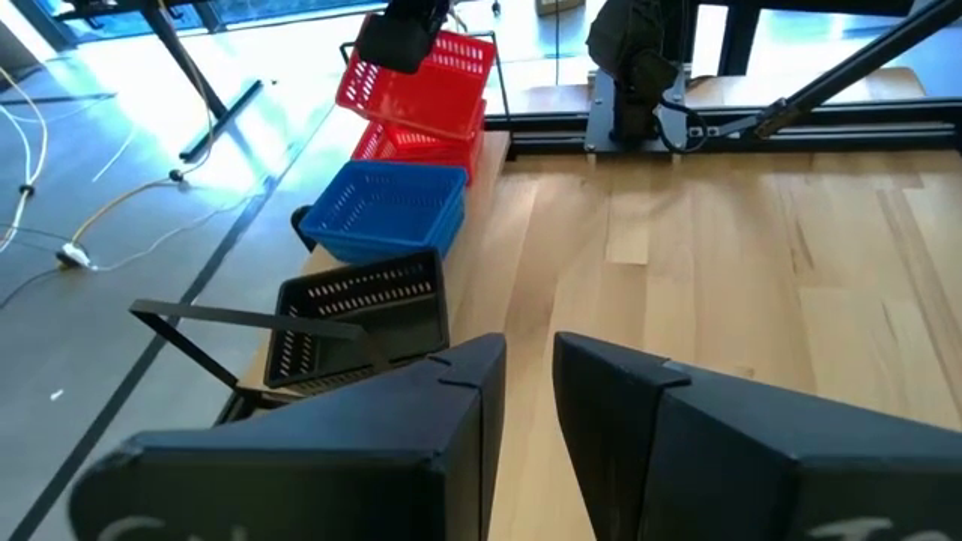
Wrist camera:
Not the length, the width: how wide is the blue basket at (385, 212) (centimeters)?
16.9

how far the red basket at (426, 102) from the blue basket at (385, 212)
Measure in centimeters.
14.5

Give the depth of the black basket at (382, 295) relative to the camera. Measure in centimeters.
50.0

